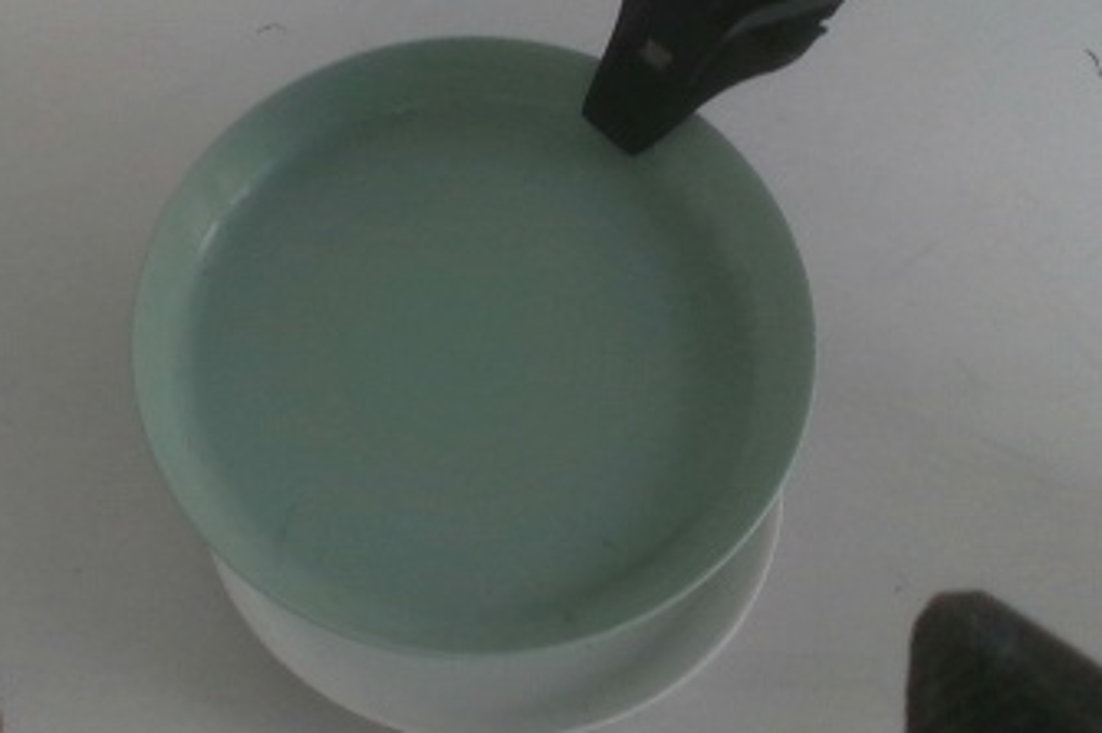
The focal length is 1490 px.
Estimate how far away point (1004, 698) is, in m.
0.101
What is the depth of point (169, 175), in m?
0.599
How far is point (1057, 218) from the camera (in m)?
0.571
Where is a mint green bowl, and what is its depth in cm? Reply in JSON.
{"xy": [472, 317], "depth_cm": 42.2}
